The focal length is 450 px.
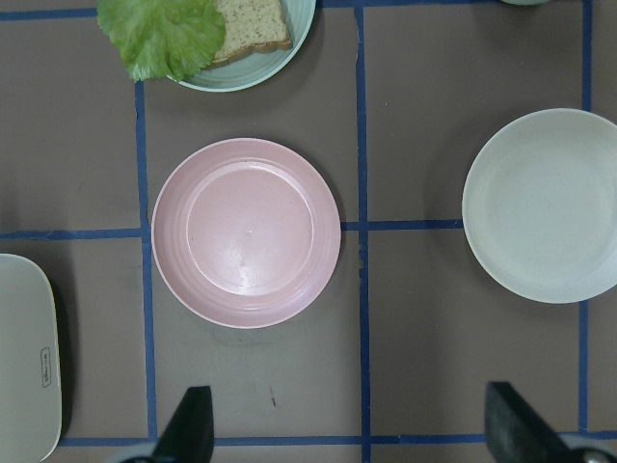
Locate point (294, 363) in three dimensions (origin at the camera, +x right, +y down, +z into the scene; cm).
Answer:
(-1.9, 14.7, 50.5)

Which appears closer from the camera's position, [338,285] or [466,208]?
[466,208]

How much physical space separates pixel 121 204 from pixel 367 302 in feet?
0.972

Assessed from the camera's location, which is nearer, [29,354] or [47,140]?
[29,354]

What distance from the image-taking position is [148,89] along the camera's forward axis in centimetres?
49.4

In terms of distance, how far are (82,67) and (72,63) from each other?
0.038ft

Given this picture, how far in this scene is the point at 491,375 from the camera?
1.638 ft

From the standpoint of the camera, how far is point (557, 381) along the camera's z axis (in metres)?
0.498

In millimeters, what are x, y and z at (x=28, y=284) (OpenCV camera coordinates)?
(-293, 53, 462)

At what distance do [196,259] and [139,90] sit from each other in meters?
0.198

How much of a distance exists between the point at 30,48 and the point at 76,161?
0.441ft

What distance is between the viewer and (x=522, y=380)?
1.637 ft

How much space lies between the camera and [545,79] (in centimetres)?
48.5

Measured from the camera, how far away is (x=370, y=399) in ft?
1.653

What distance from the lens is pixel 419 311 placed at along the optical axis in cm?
49.8

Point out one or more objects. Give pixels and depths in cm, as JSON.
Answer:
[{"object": "pink plate", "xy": [246, 231], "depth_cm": 49.7}]

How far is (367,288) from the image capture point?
1.638 ft
